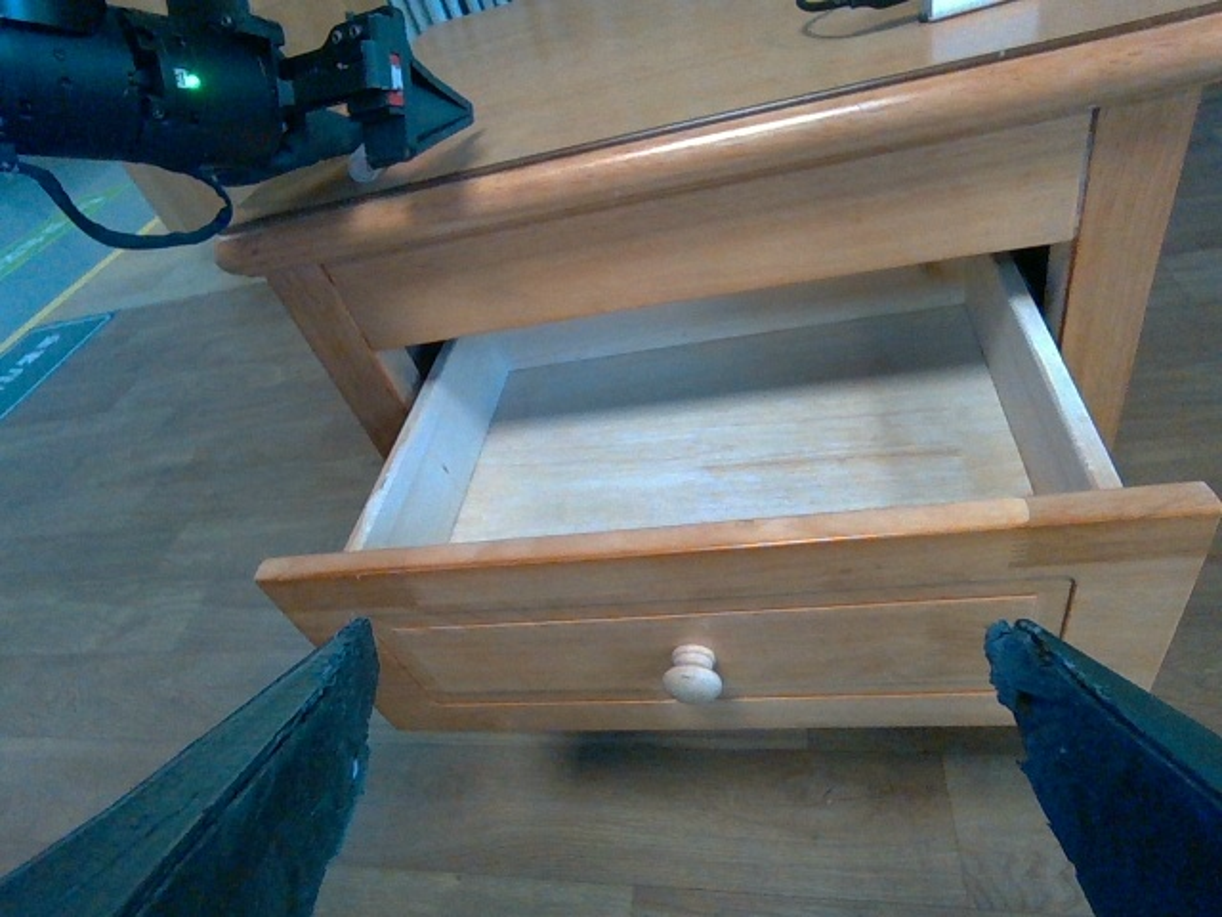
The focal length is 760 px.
Please check if the round knob near (690,682)'s width goes beyond 0.043 m. True or false?
Answer:
false
Which of the drawer near (812,482) or the round knob near (690,682) is the shorter distance from the camera?
Answer:
the round knob
